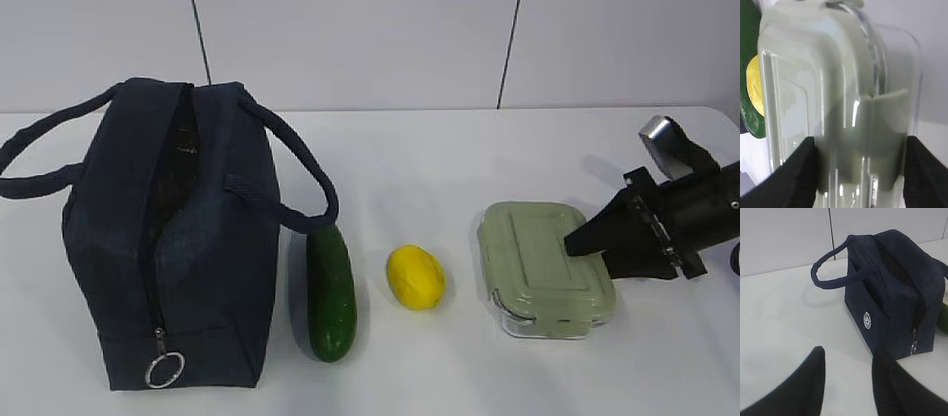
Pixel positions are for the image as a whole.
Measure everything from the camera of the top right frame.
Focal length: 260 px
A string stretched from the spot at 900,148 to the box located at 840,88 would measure 35 mm.
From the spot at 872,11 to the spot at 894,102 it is 86 mm.
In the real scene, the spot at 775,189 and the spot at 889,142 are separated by 42 mm, point to point.
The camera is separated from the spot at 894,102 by 91 mm.
